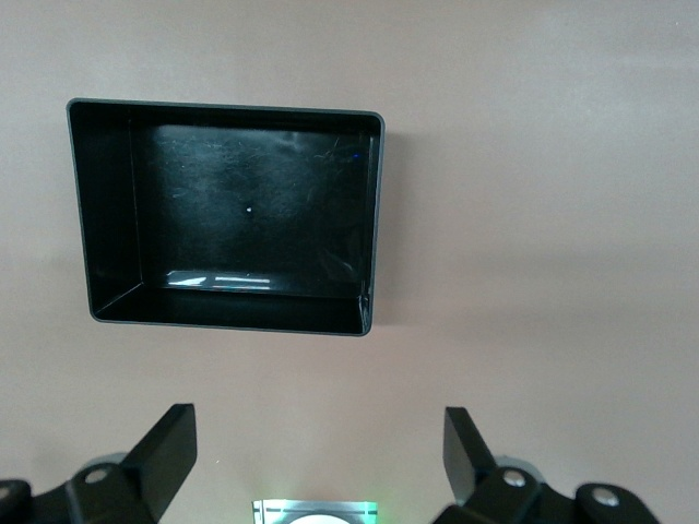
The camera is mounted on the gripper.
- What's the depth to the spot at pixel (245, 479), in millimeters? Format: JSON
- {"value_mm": 655}
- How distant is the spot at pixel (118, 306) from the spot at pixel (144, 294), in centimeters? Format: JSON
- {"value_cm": 4.3}
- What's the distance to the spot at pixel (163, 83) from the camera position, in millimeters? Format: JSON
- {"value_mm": 513}
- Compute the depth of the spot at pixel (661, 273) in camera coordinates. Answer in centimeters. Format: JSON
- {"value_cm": 55.8}
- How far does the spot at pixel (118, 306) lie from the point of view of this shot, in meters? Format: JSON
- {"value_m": 0.514}
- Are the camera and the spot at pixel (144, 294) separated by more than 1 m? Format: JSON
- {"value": false}
